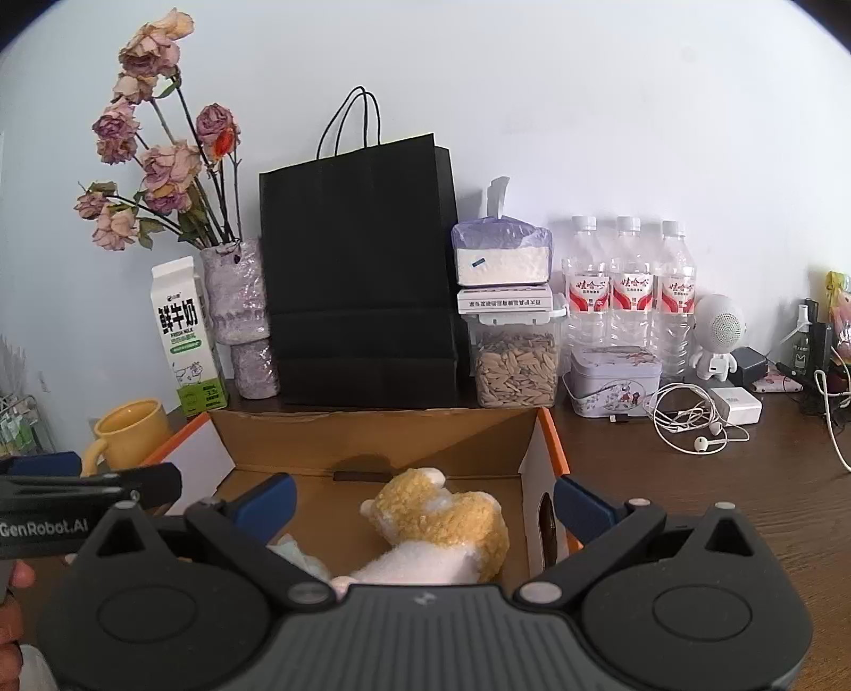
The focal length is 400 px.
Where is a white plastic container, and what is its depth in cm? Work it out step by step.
Position in the image: (515, 348)
Edge pixels: (473, 363), (561, 349)
Size in the image = sqrt((561 - 473)^2 + (363 - 349)^2) = 89 px
True size ≈ 10.4 cm
Distance from the camera = focal length * true size / size in the image = 400 * 10.4 / 89 = 46.7 cm
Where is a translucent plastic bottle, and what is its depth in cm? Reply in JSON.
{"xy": [631, 277], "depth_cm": 43.9}
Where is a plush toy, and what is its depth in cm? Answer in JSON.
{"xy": [447, 538], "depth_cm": 20.9}
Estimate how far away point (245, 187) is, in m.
0.55
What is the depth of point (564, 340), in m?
0.47
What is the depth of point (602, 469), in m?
0.34
